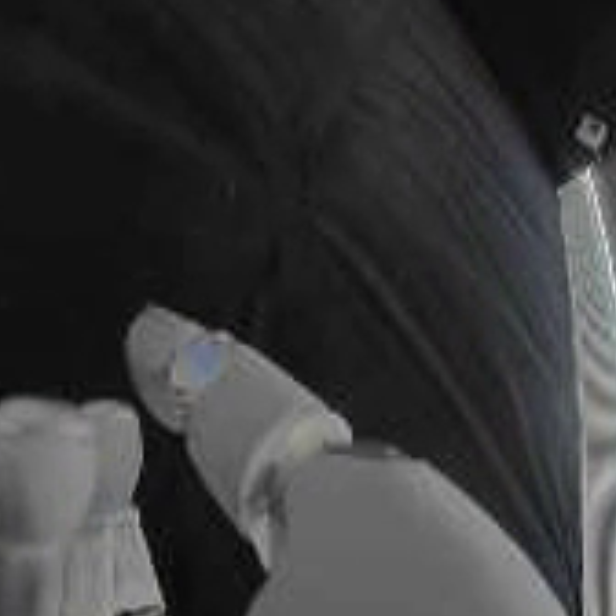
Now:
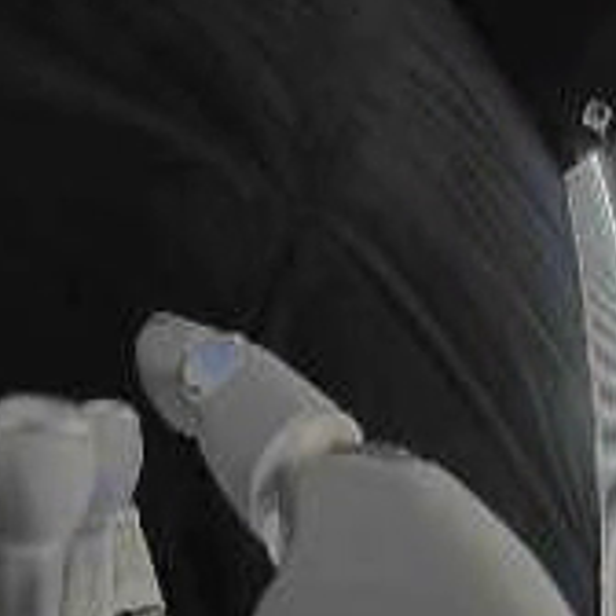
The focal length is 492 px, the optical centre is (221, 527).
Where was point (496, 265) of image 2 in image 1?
[485, 274]
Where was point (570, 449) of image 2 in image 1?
[554, 461]
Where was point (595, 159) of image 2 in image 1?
[588, 174]
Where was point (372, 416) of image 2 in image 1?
[361, 416]
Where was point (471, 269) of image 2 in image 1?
[459, 276]
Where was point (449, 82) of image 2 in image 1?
[443, 89]
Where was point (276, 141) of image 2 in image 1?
[265, 138]
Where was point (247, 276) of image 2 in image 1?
[230, 274]
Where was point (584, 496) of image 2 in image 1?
[567, 510]
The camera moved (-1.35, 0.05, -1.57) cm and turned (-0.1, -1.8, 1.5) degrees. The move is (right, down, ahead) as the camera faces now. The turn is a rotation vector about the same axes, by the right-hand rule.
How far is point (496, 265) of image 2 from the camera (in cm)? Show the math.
In image 1: (485, 274)
Lens distortion: too large to triangulate
Estimated depth ≈ 121.3 cm
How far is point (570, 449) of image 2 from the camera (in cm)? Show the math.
In image 1: (554, 461)
Lens distortion: too large to triangulate
Estimated depth ≈ 122.6 cm
